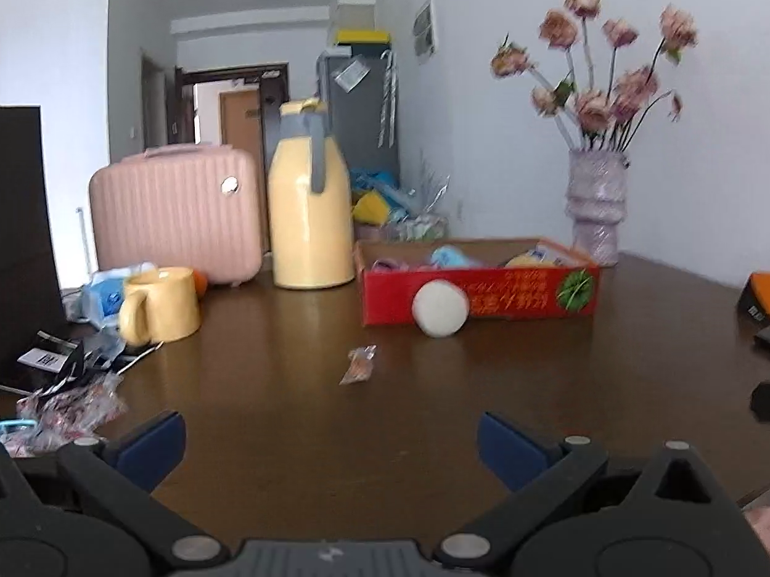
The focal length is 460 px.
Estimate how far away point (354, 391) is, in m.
0.416
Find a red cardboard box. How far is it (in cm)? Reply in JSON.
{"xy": [512, 292], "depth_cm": 55.7}
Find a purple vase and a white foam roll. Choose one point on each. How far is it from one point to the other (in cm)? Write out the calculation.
Purple vase: pixel (598, 175), depth ≈ 79.3 cm
White foam roll: pixel (440, 306), depth ≈ 52.0 cm
Difference across the image ≈ 48.2 cm
Depth difference = 79.3 - 52.0 = 27.3 cm
Distance = √(difference across the image² + depth difference²) = √(48.2² + 27.3²) = 55.4 cm
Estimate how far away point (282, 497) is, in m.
0.278
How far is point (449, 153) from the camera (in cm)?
228.7
